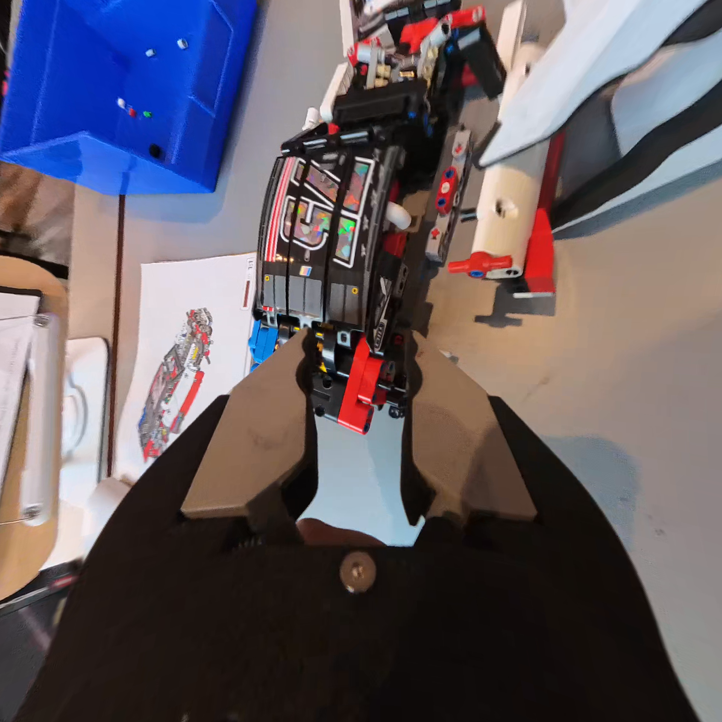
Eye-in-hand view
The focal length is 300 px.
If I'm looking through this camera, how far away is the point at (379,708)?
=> About 3.8 centimetres.
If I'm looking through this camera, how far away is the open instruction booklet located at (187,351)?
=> About 30.8 centimetres.
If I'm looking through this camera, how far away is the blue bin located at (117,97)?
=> About 42.0 centimetres.
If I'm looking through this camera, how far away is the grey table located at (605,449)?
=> About 14.1 centimetres.
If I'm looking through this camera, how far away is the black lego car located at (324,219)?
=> About 14.6 centimetres.
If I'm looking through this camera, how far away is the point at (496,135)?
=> About 11.4 centimetres.
